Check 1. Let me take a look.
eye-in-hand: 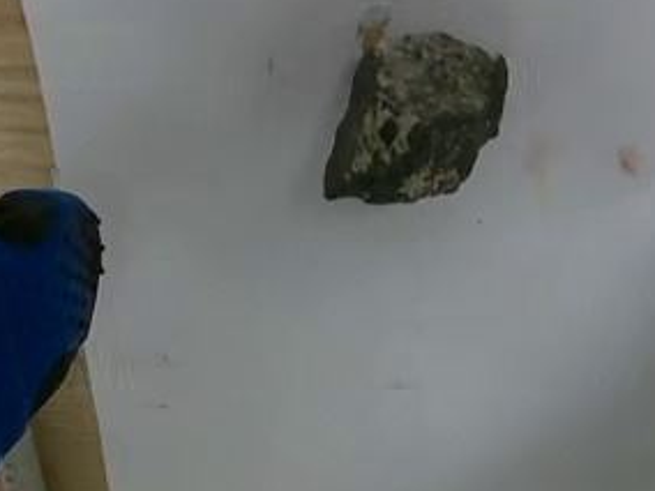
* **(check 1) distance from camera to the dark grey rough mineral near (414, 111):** 4.5 in
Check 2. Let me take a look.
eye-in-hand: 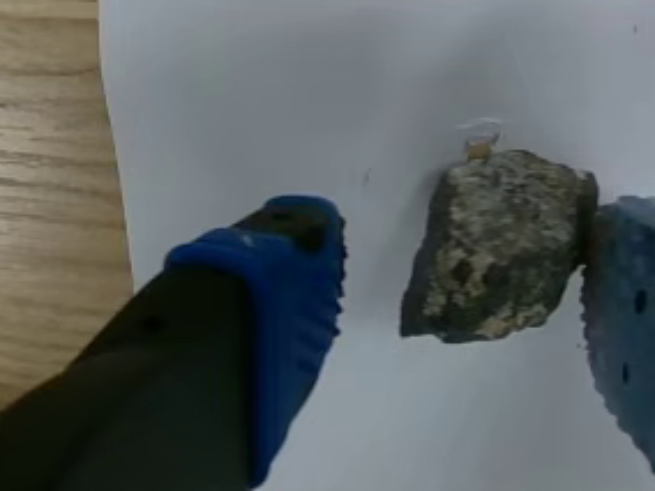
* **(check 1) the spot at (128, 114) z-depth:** 5.6 in
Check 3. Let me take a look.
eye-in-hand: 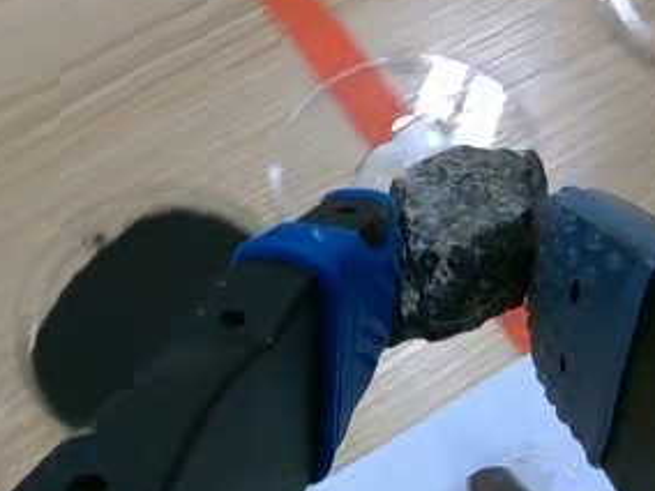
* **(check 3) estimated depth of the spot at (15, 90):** 13.4 in
